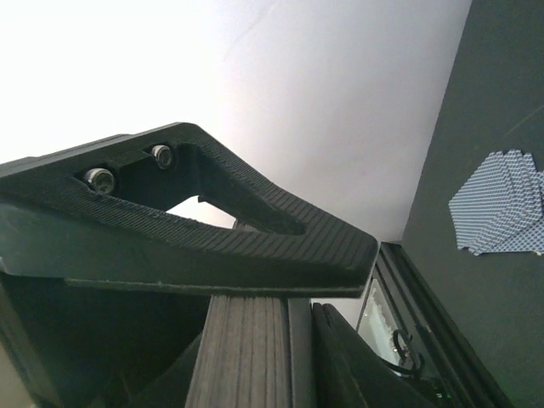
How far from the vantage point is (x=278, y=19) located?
1.632 ft

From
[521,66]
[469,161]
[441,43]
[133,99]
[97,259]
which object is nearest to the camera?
[97,259]

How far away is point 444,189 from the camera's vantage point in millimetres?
402

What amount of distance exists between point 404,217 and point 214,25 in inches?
17.42

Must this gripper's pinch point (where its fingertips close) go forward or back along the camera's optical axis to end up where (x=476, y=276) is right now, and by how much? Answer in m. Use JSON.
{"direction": "forward", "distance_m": 0.216}

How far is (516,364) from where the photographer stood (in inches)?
9.76

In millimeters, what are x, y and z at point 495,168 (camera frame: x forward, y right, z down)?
(303, 209, -33)

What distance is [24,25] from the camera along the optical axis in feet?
1.743

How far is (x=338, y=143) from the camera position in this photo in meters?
0.549

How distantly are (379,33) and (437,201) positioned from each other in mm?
266

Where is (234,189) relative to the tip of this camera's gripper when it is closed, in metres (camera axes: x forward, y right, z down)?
(0.003, -0.013, -0.038)

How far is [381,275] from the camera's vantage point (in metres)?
0.564

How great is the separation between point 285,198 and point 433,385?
1.064 ft

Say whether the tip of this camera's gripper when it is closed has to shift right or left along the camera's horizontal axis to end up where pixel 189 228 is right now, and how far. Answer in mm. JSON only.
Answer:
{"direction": "left", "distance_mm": 20}

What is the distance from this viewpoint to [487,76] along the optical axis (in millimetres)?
348

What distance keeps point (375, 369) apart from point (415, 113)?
1.770 feet

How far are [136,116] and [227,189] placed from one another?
531 millimetres

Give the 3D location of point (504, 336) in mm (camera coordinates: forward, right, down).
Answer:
(263, 189, 105)

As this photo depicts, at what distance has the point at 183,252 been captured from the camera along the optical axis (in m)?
0.068

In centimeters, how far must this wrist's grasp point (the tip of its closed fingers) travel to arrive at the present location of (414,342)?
36.4

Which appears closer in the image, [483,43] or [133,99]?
[483,43]

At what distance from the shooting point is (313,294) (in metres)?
0.068

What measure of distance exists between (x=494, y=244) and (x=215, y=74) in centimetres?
44.6

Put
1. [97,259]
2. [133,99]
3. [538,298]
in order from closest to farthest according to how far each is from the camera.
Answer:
[97,259]
[538,298]
[133,99]

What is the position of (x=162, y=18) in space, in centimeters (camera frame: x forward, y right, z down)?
(51.1, -16.4, -29.0)

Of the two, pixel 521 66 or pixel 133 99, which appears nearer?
pixel 521 66
